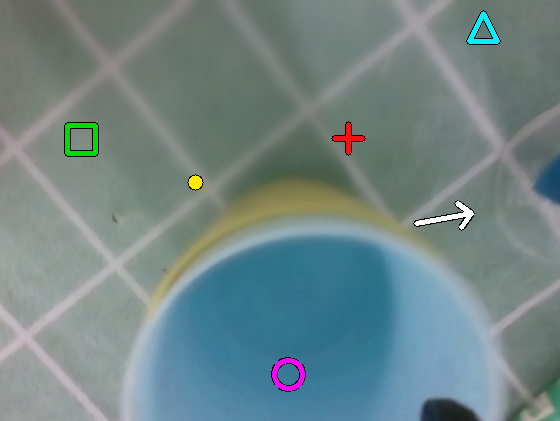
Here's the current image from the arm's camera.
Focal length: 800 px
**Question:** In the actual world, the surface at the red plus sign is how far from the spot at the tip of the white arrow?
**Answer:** 2.1 inches.

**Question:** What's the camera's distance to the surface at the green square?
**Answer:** 9.9 inches.

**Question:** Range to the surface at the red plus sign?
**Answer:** 10.1 inches.

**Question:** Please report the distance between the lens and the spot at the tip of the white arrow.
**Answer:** 10.8 inches.

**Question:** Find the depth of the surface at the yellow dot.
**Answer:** 10.0 inches.

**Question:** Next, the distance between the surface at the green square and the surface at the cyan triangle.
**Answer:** 5.3 inches.

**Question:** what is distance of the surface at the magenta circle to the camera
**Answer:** 10.3 inches.

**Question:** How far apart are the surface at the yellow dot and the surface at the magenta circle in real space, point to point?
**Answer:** 2.8 inches.

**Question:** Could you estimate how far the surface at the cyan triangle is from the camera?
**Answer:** 10.3 inches.

